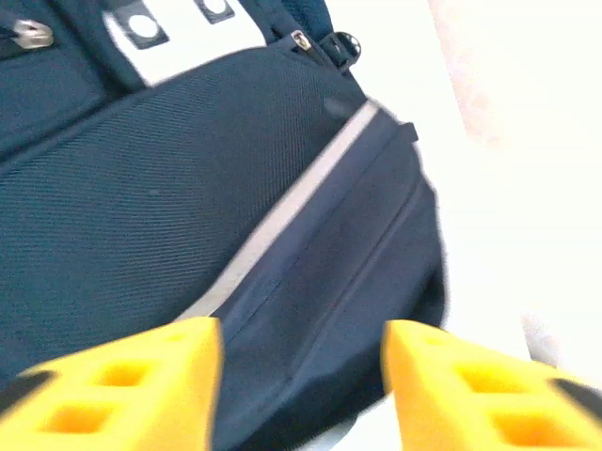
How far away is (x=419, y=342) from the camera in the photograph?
0.08m

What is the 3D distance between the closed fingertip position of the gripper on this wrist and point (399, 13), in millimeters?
542

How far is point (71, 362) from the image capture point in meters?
0.07

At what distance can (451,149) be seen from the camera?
0.54m

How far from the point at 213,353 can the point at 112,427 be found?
0.04 meters

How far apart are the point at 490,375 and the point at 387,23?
0.52 meters

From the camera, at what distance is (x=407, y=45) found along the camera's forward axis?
504 millimetres

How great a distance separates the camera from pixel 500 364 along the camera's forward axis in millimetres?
69

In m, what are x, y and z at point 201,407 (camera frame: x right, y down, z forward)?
(-0.022, 0.042, 0.084)

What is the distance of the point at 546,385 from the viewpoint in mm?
61

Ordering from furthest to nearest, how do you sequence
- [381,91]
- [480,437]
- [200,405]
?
[381,91]
[200,405]
[480,437]

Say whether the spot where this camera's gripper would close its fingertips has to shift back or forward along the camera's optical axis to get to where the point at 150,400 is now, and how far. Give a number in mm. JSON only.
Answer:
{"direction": "back", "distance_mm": 35}

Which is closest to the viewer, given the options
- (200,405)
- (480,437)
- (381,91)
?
(480,437)

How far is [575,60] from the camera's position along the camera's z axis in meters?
0.48

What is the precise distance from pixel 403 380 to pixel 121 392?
0.189 feet

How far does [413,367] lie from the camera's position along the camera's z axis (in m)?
0.08

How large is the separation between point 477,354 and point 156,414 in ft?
0.20

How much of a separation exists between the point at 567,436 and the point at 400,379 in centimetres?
3.6

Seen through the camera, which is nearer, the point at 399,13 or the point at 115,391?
the point at 115,391

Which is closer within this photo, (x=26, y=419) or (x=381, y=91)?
(x=26, y=419)

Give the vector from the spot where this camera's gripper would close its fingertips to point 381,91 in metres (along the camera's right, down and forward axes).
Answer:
(0.102, -0.201, 0.365)

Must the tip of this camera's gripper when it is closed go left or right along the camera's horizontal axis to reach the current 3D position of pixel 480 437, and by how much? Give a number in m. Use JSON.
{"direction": "right", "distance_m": 0.023}

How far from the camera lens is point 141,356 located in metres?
0.07

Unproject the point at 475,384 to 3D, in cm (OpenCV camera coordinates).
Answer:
(3.5, 3.1, 7.2)

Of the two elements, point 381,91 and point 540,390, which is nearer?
point 540,390

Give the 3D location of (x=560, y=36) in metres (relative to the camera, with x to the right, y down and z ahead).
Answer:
(0.340, -0.246, 0.474)
